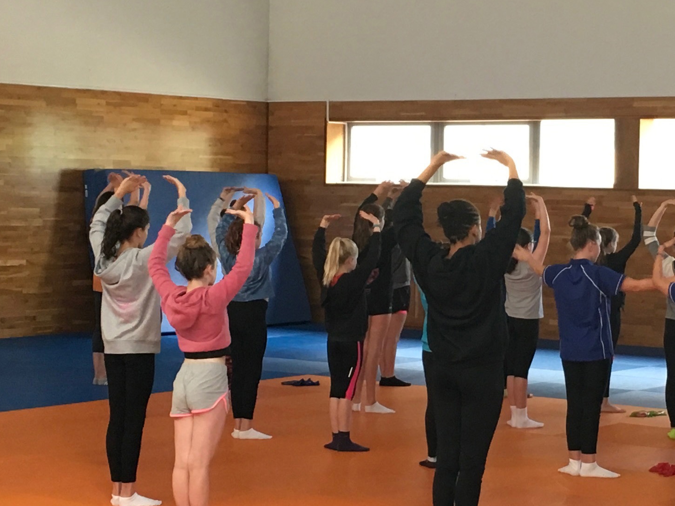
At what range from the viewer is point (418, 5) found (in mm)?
21671

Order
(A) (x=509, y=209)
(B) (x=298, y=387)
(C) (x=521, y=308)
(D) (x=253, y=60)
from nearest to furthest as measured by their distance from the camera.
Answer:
(A) (x=509, y=209) → (C) (x=521, y=308) → (B) (x=298, y=387) → (D) (x=253, y=60)

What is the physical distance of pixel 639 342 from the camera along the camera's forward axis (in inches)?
774

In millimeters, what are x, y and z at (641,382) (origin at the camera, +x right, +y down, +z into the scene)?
(3448, 1468, 16065)

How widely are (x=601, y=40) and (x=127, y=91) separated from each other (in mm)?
6857

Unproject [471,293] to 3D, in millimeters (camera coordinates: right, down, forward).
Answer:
(711, 215, 7595)

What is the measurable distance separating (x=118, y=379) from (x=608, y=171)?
39.0 feet

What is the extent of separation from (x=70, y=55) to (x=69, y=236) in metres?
2.51

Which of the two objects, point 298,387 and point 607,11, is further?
point 607,11

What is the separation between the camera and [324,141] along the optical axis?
22826mm

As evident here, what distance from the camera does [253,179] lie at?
22.4 meters

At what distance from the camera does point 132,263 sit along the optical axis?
940 centimetres

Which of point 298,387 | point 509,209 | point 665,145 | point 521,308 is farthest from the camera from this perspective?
point 665,145

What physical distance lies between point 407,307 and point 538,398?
5.48ft

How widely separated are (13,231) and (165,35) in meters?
3.92

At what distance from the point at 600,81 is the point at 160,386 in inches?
318

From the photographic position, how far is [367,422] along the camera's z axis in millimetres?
13014

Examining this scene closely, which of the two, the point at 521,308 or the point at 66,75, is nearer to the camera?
the point at 521,308

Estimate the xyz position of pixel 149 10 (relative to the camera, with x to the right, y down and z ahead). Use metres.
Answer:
(-2.71, -3.53, 21.56)

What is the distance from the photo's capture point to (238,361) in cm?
1223

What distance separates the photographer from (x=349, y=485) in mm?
10216

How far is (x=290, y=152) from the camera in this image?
2325 centimetres

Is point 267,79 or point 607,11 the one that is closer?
point 607,11
